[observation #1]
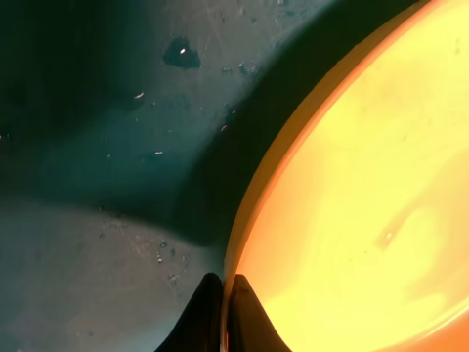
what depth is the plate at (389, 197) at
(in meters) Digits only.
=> 0.116
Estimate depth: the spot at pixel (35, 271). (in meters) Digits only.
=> 0.092
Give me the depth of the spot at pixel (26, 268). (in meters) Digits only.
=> 0.090
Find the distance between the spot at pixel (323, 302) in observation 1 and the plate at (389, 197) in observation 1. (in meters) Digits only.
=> 0.050
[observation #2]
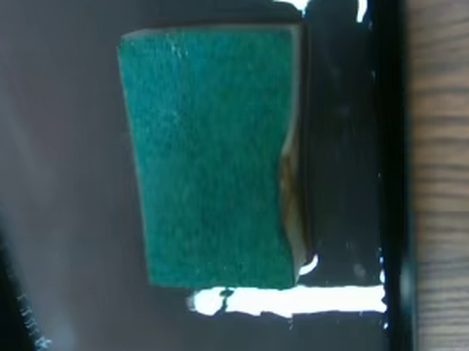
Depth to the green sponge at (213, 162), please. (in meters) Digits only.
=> 0.173
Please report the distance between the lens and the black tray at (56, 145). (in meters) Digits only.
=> 0.211
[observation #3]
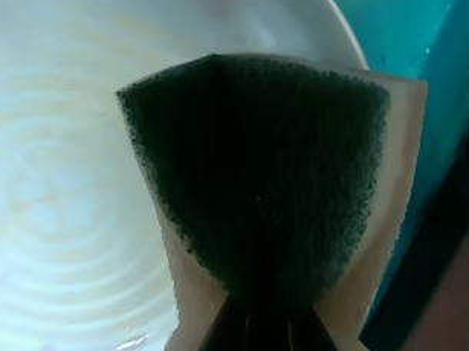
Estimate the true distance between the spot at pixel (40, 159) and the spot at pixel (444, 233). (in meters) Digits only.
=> 0.130
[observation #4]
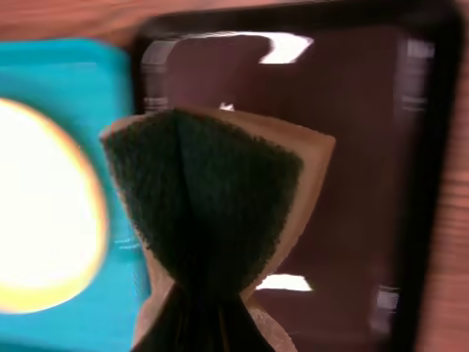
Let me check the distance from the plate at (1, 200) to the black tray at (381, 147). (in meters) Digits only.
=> 0.313
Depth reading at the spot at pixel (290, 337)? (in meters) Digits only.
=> 0.273
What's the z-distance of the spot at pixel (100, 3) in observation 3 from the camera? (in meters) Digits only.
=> 0.132
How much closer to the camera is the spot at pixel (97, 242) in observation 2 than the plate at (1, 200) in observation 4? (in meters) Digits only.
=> 0.039
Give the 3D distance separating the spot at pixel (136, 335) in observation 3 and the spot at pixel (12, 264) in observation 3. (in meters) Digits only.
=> 0.045
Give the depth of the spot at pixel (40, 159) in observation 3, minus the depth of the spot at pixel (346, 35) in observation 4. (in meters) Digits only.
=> -0.058
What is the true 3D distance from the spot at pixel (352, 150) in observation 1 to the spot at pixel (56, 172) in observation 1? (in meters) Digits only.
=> 0.086
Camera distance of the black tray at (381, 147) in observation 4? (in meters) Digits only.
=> 0.223
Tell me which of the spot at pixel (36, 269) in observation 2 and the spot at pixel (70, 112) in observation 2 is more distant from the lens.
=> spot at pixel (36, 269) in observation 2
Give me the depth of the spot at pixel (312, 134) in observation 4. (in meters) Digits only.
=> 0.224
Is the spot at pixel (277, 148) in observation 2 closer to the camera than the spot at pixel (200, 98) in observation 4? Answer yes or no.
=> Yes
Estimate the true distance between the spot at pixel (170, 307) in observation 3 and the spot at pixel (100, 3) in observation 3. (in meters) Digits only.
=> 0.096
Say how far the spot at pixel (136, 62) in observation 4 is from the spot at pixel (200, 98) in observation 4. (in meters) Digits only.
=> 0.053
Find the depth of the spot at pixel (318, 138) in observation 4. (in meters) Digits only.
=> 0.224
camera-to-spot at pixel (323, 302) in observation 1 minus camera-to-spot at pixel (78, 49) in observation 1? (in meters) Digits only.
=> 0.059
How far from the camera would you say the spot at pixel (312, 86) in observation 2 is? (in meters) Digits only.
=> 0.183
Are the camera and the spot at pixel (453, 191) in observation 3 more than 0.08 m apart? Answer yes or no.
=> Yes
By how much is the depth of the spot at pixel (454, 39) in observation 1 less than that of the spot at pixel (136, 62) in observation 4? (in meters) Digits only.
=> 0.128
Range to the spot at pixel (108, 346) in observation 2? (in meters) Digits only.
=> 0.248
